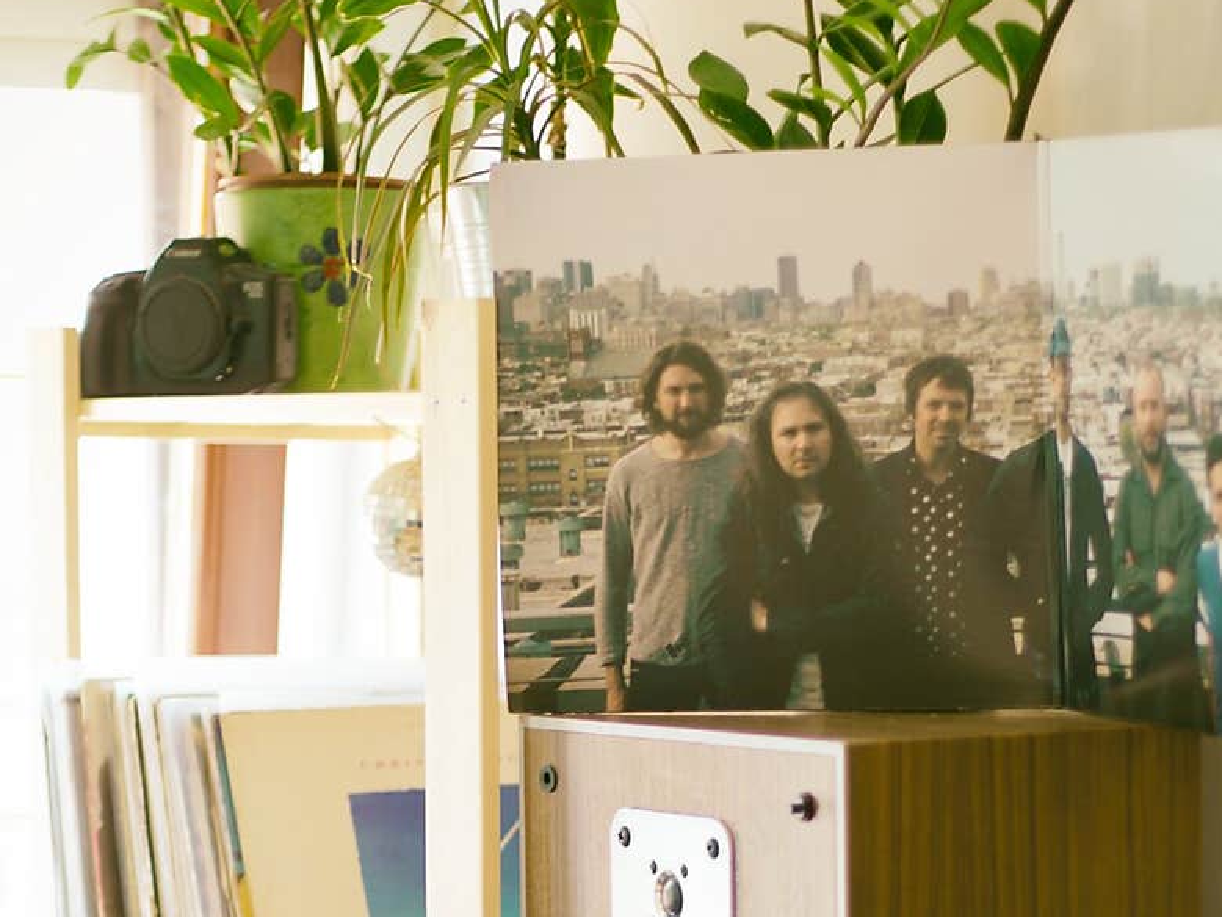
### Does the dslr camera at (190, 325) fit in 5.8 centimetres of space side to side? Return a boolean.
false

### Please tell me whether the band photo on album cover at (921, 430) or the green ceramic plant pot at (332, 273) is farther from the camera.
the green ceramic plant pot

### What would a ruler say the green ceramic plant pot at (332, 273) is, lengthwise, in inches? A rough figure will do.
6 inches

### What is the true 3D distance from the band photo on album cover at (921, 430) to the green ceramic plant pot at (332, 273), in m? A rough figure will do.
0.60 metres

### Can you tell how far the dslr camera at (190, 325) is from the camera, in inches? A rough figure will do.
101 inches

